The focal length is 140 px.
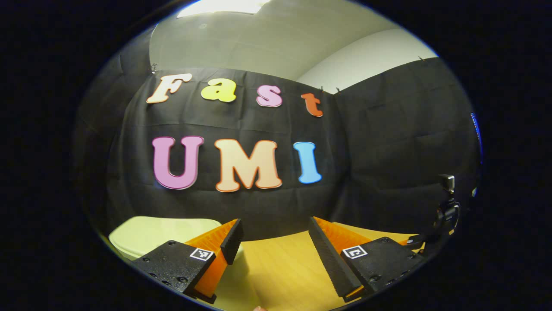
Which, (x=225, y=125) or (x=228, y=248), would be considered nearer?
(x=228, y=248)

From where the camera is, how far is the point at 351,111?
3.170 ft

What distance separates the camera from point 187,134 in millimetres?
600

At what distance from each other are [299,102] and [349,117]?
44.8 cm

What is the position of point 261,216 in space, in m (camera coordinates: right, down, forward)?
(-0.065, 0.338, 0.660)

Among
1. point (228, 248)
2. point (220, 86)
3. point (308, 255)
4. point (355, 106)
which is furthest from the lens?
point (355, 106)

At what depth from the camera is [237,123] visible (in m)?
0.724

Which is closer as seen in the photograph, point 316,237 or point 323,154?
point 316,237

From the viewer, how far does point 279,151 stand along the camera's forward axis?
78.2 centimetres

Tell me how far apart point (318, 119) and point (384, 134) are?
1.720 ft

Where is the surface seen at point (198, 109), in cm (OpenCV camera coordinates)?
(-43.1, -32.0, 65.3)

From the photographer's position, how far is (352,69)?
100.7cm

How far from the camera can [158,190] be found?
1.588 ft

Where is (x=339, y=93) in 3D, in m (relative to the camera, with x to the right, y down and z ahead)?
(0.630, -0.717, 1.084)

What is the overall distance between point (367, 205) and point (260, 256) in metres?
0.815

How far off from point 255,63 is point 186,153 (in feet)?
6.708

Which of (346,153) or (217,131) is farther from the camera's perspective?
(346,153)

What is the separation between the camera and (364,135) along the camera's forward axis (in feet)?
2.836

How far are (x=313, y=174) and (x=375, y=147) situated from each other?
1.673 ft

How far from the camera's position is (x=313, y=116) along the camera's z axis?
0.972 meters

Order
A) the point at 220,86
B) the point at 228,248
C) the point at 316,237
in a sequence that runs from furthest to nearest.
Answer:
the point at 220,86
the point at 316,237
the point at 228,248

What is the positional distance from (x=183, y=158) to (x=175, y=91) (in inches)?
20.72

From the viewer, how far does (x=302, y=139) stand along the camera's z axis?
34.14 inches
